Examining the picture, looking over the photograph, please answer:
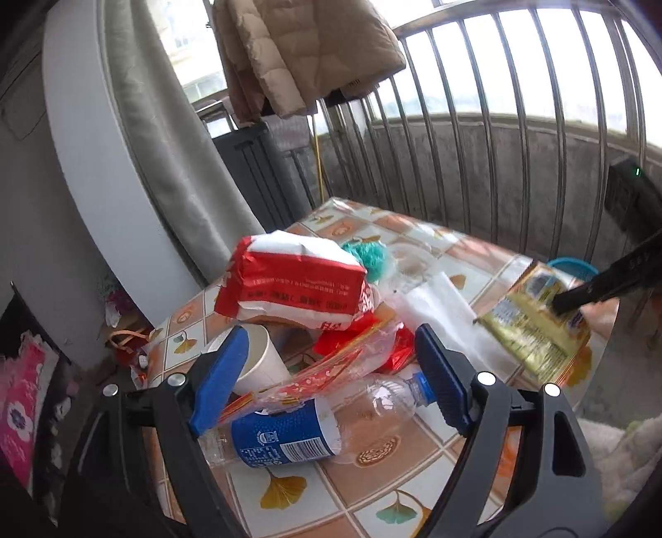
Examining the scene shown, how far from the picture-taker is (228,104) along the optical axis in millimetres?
1205

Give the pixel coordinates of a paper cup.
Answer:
(261, 360)

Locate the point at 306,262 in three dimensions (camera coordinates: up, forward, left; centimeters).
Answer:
(0.2, 19.4, 1.9)

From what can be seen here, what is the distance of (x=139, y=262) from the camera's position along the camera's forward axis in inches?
32.64

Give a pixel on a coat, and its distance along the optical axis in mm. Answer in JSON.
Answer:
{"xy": [306, 54], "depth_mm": 666}

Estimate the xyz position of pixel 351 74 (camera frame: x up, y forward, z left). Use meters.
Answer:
(0.615, 0.653, -0.066)

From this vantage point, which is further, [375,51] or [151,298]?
[151,298]

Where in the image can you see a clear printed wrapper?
(331,373)

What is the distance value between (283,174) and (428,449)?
1071mm

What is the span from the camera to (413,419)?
18.8 centimetres

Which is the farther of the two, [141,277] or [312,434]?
[141,277]

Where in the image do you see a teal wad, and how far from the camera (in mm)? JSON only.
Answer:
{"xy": [368, 253], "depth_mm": 281}

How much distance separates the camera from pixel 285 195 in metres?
1.07

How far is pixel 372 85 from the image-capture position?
0.79 metres

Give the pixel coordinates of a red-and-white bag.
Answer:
[298, 286]

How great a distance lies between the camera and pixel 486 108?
0.65 m

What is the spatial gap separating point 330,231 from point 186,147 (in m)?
0.70

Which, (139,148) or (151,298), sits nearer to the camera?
(139,148)

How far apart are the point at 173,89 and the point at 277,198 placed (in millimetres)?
681

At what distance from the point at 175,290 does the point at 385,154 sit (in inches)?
52.91

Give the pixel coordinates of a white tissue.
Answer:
(439, 306)

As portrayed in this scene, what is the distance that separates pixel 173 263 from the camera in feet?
2.96

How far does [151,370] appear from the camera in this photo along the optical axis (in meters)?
0.34
